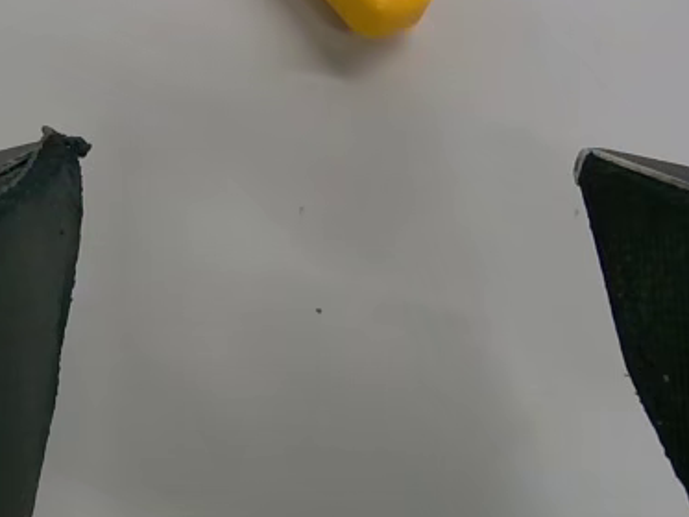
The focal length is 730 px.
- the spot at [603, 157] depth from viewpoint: 9.6 cm.
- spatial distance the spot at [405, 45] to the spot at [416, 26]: 0.5 cm.
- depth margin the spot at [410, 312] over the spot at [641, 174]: 3.7 cm.
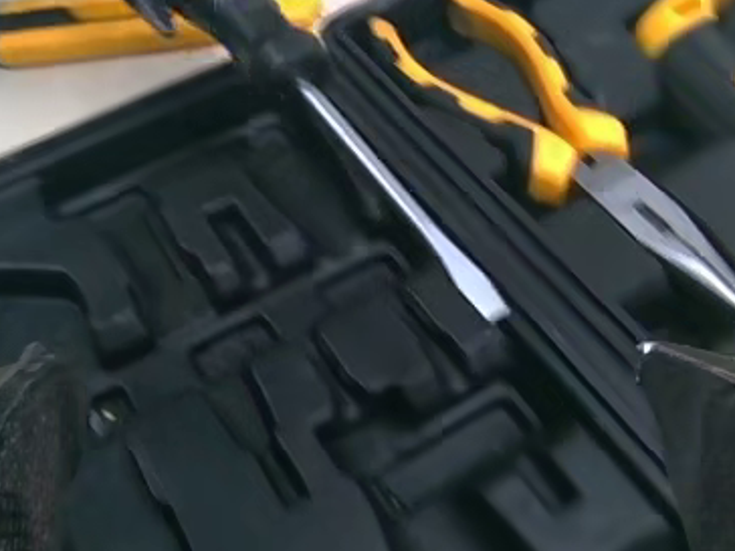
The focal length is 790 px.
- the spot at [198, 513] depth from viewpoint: 18.1 cm.
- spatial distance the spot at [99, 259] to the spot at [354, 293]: 7.5 cm.
